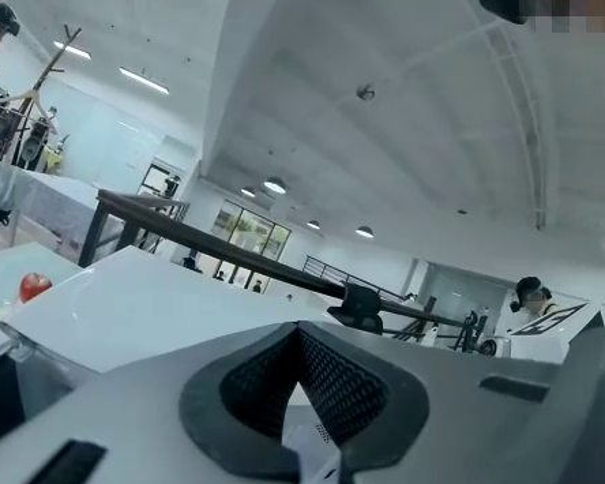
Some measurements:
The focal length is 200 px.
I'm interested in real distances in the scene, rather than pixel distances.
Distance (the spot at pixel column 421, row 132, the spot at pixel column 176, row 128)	482 cm
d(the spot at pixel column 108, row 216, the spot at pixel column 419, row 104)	340 cm
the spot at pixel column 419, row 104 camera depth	227 cm
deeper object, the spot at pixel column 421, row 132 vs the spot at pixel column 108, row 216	the spot at pixel column 421, row 132
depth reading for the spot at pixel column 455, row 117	217 cm
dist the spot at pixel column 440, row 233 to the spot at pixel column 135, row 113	750 cm
